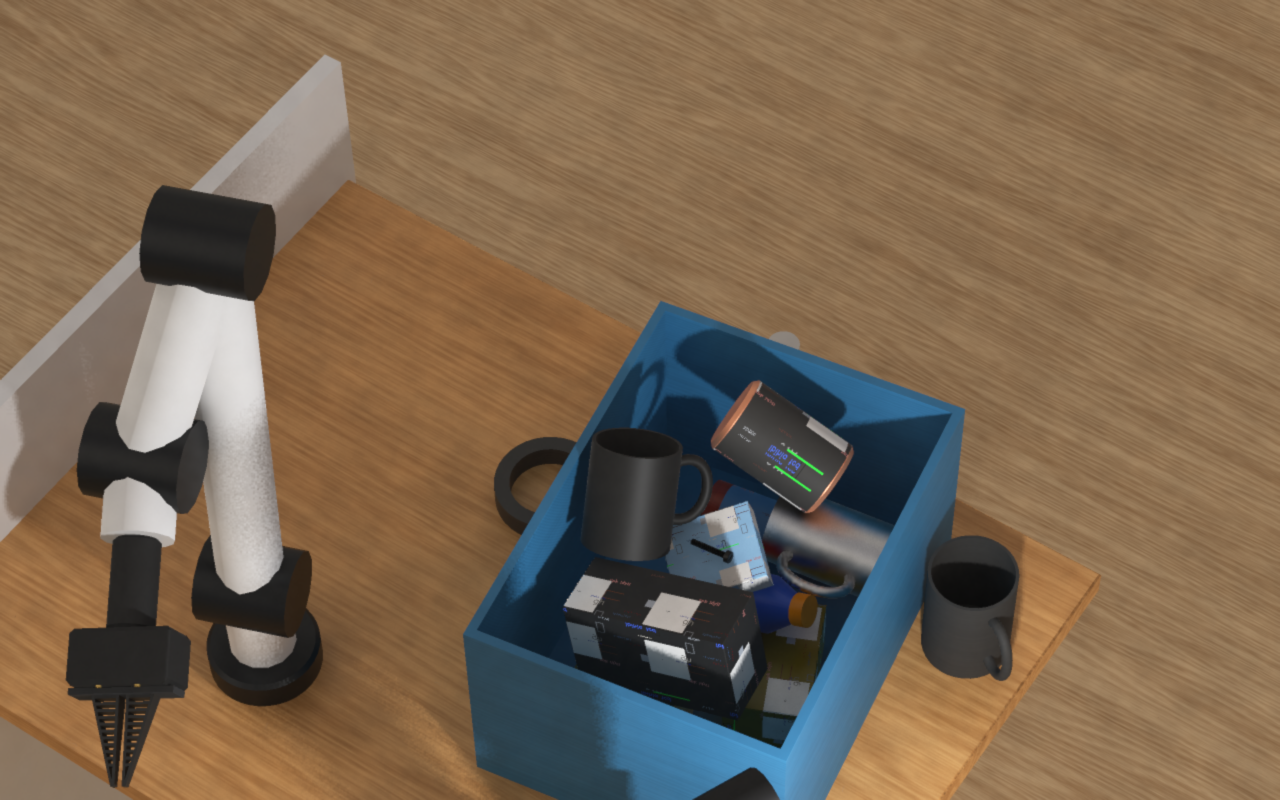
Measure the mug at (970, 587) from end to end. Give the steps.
Real size ≈ 13.5 cm
Edges: (964, 678), (975, 535)
Size in the image = √((975 - 964)² + (678 - 535)²) = 143 px
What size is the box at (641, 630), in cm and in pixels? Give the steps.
Real size ≈ 18.2 cm
Edges: (564, 612), (765, 661)
Size in the image = √((765 - 564)² + (661 - 612)²) = 207 px
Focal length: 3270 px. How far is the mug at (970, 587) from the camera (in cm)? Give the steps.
Distance = focal length · real size / size in the image = 3270 · 13.5 / 143 = 308.7 cm
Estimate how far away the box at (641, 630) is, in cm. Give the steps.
Distance = focal length · real size / size in the image = 3270 · 18.2 / 207 = 287.5 cm
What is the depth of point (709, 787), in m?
2.798
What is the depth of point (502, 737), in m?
2.896
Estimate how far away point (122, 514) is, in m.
2.681
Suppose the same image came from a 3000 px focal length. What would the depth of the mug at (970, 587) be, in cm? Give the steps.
Distance = focal length · real size / size in the image = 3000 · 13.5 / 143 = 283.2 cm
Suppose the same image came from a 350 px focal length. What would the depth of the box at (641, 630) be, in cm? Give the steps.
Distance = focal length · real size / size in the image = 350 · 18.2 / 207 = 30.8 cm
